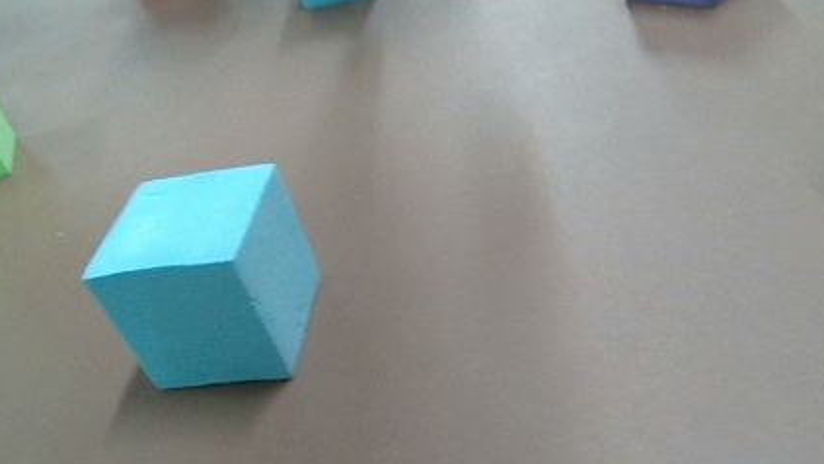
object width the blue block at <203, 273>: 90 mm
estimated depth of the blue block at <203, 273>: 257 mm
